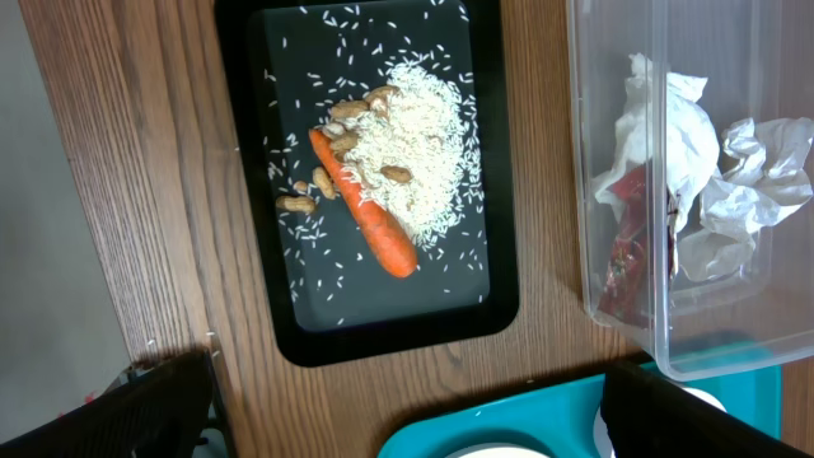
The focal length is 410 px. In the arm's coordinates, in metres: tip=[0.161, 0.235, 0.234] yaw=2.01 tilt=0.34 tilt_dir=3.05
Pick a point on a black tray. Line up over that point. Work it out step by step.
Black tray: at (388, 316)
Spot straight below the gripper: (353, 224)
Error right in the picture ~ 0.029 m
Error up in the picture ~ -0.079 m
Picture right, in the arm's axes = (cos(yaw), sin(yaw)) = (cos(2.01), sin(2.01)) = (-0.425, 0.905)
Picture up, in the arm's axes = (-sin(yaw), cos(yaw)) = (-0.905, -0.425)
Move = error right * picture right + error up * picture up = 0.029 * (-0.425, 0.905) + (-0.079) * (-0.905, -0.425) = (0.059, 0.060) m
Target = tip + move = (0.161, 0.235) + (0.059, 0.060) = (0.220, 0.295) m
Distance to move = sqrt(0.059**2 + 0.060**2) = 0.084 m
Already lined up (within 0.02 m)? 0.084 >= 0.02, so no
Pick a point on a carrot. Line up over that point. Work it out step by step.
Carrot: at (386, 235)
Spot straight below the gripper: (353, 224)
Error right in the picture ~ 0.023 m
Error up in the picture ~ -0.007 m
Picture right, in the arm's axes = (cos(yaw), sin(yaw)) = (cos(2.01), sin(2.01)) = (-0.425, 0.905)
Picture up, in the arm's axes = (-sin(yaw), cos(yaw)) = (-0.905, -0.425)
Move = error right * picture right + error up * picture up = 0.023 * (-0.425, 0.905) + (-0.007) * (-0.905, -0.425) = (-0.003, 0.024) m
Target = tip + move = (0.161, 0.235) + (-0.003, 0.024) = (0.158, 0.259) m
Distance to move = sqrt((-0.003)**2 + 0.024**2) = 0.024 m
Already lined up (within 0.02 m)? 0.024 >= 0.02, so no
